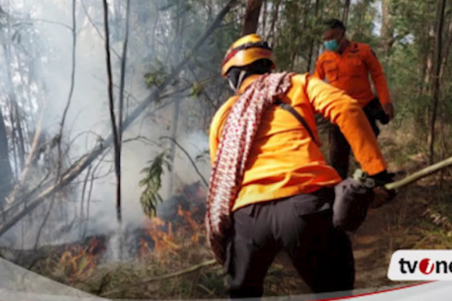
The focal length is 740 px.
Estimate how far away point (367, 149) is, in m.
2.83
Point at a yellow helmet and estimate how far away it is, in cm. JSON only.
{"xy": [246, 53], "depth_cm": 290.7}
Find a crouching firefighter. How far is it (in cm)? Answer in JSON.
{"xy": [280, 175], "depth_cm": 286.9}
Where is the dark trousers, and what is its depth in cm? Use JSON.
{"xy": [291, 237], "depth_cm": 287.8}
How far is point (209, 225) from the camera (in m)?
2.94
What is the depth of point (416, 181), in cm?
297.8
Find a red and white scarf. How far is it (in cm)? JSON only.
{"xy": [237, 155], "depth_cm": 288.5}
